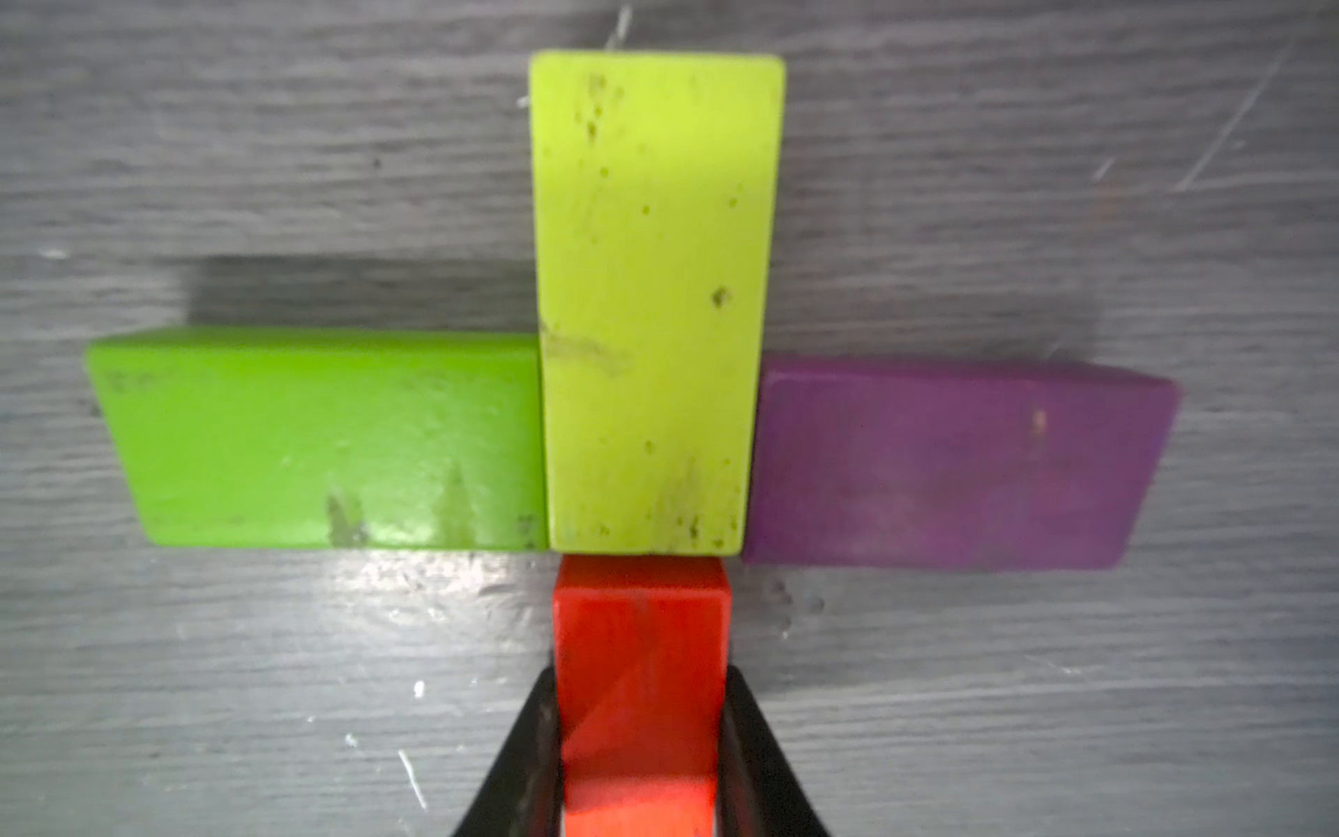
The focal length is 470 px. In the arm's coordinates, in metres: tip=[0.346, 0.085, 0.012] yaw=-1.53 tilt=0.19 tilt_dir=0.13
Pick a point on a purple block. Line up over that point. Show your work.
Purple block: at (956, 471)
Where the gripper would land: (650, 689)
Gap right in the image ≈ 0.043 m
Gap up in the image ≈ 0.050 m
Image right, in the arm's axes = (cos(yaw), sin(yaw)) = (cos(-1.53), sin(-1.53)) = (0.041, -0.999)
Image up, in the arm's axes = (-sin(yaw), cos(yaw)) = (0.999, 0.041)
Move = gap right × image right + gap up × image up = 0.043 × (0.041, -0.999) + 0.050 × (0.999, 0.041) = (0.052, -0.041) m
New position = tip + move = (0.346, 0.085) + (0.052, -0.041) = (0.398, 0.044) m
Length of the move = √(0.052² + (-0.041)²) = 0.066 m
Lined up already (within 0.02 m)? 0.066 ≥ 0.02, so no
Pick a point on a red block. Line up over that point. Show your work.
Red block: at (642, 630)
Where the gripper would land: (650, 689)
Gap right in the image ≈ -0.001 m
Gap up in the image ≈ 0.025 m
Image right, in the arm's axes = (cos(yaw), sin(yaw)) = (cos(-1.53), sin(-1.53)) = (0.041, -0.999)
Image up, in the arm's axes = (-sin(yaw), cos(yaw)) = (0.999, 0.041)
Move = gap right × image right + gap up × image up = -0.001 × (0.041, -0.999) + 0.025 × (0.999, 0.041) = (0.025, 0.002) m
New position = tip + move = (0.346, 0.085) + (0.025, 0.002) = (0.371, 0.087) m
Length of the move = √(0.025² + 0.002²) = 0.025 m
Lined up already (within 0.02 m)? 0.025 ≥ 0.02, so no
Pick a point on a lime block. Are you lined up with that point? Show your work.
Lime block: at (653, 304)
Where the gripper would land: (650, 689)
Gap right in the image ≈ 0.000 m
Gap up in the image ≈ 0.071 m
Image right, in the arm's axes = (cos(yaw), sin(yaw)) = (cos(-1.53), sin(-1.53)) = (0.041, -0.999)
Image up, in the arm's axes = (-sin(yaw), cos(yaw)) = (0.999, 0.041)
Move = gap right × image right + gap up × image up = 0.000 × (0.041, -0.999) + 0.071 × (0.999, 0.041) = (0.071, 0.003) m
New position = tip + move = (0.346, 0.085) + (0.071, 0.003) = (0.417, 0.088) m
Length of the move = √(0.071² + 0.003²) = 0.071 m
Lined up (within 0.02 m)? 0.071 ≥ 0.02, so no
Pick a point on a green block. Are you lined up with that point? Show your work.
Green block: at (326, 441)
Where the gripper would land: (650, 689)
Gap right in the image ≈ -0.045 m
Gap up in the image ≈ 0.054 m
Image right, in the arm's axes = (cos(yaw), sin(yaw)) = (cos(-1.53), sin(-1.53)) = (0.041, -0.999)
Image up, in the arm's axes = (-sin(yaw), cos(yaw)) = (0.999, 0.041)
Move = gap right × image right + gap up × image up = -0.045 × (0.041, -0.999) + 0.054 × (0.999, 0.041) = (0.052, 0.047) m
New position = tip + move = (0.346, 0.085) + (0.052, 0.047) = (0.398, 0.132) m
Length of the move = √(0.052² + 0.047²) = 0.070 m
Lined up (within 0.02 m)? 0.070 ≥ 0.02, so no
